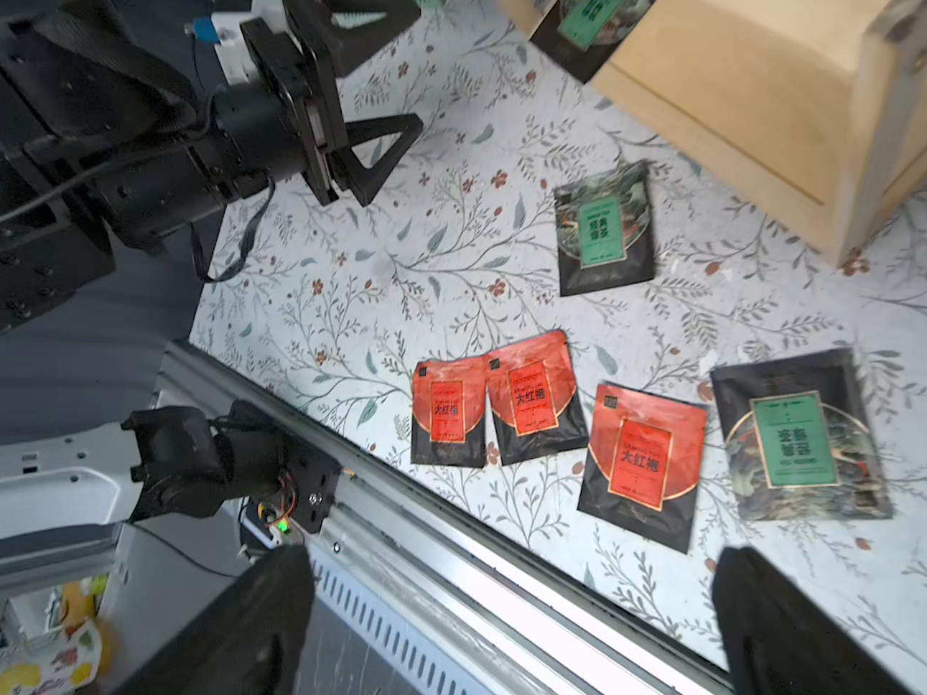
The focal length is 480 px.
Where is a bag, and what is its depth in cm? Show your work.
Pixel: (640, 482)
Edges: (587, 458), (699, 477)
Apparent size = √((699 − 587)² + (477 − 458)²) = 114 px
Actual size ≈ 7.8 cm
Depth = focal length × actual size ÷ apparent size = 480 × 7.8 ÷ 114 = 32.8 cm
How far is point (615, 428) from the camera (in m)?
0.353
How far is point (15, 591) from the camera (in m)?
0.634
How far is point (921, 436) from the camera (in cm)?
26.9
